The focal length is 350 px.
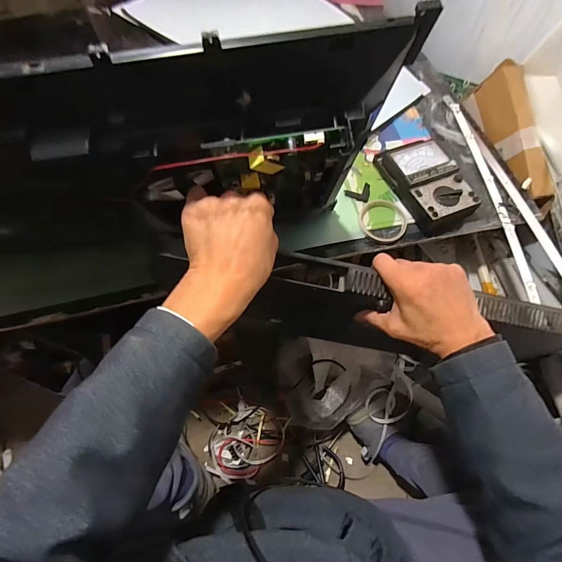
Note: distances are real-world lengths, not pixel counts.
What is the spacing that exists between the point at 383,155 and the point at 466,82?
410 millimetres

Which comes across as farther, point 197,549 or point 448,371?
point 448,371

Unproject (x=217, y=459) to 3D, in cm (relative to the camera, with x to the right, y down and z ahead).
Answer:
(-13.2, 37.0, 71.5)

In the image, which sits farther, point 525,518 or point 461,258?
point 461,258

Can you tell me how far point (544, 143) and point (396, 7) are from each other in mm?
659

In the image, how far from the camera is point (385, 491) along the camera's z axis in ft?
2.226

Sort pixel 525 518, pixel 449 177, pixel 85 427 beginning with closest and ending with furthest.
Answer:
1. pixel 85 427
2. pixel 525 518
3. pixel 449 177

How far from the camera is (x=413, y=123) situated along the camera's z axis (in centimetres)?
75.4

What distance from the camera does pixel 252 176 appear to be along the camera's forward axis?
338 millimetres

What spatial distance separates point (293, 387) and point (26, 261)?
0.550 m

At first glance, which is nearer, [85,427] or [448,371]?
[85,427]

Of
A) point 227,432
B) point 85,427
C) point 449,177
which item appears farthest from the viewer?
point 227,432

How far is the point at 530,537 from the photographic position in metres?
0.299

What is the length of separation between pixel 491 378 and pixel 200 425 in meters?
0.628

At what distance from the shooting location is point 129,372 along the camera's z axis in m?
0.259

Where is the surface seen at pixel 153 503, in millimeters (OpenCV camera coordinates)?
(-194, 339, 528)

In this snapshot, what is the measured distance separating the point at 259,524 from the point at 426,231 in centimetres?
52.8

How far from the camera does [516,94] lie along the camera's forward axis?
67.3 centimetres

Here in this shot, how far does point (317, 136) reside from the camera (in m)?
0.282

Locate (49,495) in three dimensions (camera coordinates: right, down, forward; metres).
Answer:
(-0.146, 0.135, 0.218)

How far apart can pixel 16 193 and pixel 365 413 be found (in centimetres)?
65.6

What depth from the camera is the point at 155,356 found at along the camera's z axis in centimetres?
26.6

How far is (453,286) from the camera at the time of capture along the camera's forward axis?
1.216 ft
